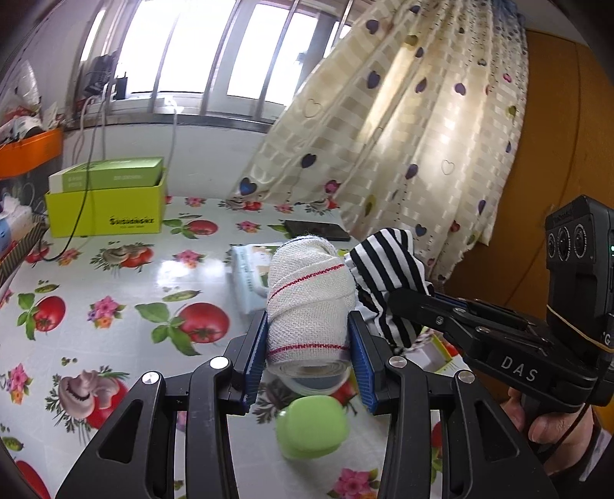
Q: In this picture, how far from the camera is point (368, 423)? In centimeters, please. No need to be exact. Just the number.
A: 21
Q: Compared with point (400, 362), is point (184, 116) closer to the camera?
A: Nope.
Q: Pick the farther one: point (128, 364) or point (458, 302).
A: point (128, 364)
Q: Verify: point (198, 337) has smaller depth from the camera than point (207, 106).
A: Yep.
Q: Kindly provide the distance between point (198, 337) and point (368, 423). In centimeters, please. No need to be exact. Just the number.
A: 22
